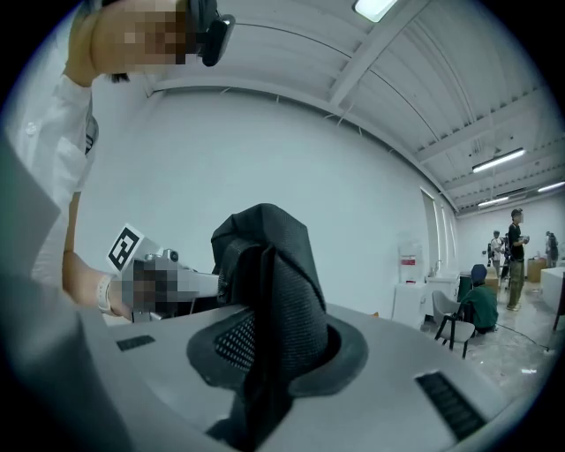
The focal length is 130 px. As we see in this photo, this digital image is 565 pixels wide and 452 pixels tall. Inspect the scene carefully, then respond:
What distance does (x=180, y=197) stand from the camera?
2.329ft

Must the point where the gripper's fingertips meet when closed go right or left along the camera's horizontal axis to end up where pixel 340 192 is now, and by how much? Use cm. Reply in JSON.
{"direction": "right", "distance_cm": 51.0}

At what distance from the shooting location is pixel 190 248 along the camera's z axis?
0.68 m

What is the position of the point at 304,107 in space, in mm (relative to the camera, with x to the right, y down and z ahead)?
(237, -1352, 1187)

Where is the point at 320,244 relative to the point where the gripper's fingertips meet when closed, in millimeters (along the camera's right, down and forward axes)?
(281, 75, 857)

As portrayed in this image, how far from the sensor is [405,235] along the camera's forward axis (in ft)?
3.85

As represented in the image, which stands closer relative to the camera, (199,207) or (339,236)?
(199,207)

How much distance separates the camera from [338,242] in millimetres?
1018

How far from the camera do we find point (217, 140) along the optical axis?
852 millimetres

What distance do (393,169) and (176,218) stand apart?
2.48 m

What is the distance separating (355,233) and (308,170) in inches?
26.40

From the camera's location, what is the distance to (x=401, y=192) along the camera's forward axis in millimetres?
1461

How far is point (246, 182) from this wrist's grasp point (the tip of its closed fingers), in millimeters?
877

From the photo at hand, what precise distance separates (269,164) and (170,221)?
774 mm

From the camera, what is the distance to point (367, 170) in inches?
50.49

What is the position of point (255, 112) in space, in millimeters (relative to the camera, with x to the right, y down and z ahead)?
(-255, -1073, 1002)

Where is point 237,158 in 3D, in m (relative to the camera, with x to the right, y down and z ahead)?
(-0.332, -0.501, 0.874)

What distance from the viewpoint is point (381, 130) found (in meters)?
1.27

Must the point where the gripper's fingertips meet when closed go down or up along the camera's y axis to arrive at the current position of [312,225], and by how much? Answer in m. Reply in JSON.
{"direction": "up", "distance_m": 0.069}

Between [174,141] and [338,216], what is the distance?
1.45 metres

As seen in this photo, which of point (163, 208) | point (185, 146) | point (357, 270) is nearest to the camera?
point (163, 208)

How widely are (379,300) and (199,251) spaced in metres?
1.60

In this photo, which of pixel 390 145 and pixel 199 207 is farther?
pixel 390 145

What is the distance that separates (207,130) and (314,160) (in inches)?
36.82

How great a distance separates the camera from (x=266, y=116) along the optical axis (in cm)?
102.4

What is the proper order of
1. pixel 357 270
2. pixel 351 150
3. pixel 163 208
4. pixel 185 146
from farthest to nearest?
pixel 351 150
pixel 357 270
pixel 185 146
pixel 163 208

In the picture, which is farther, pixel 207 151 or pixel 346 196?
pixel 346 196
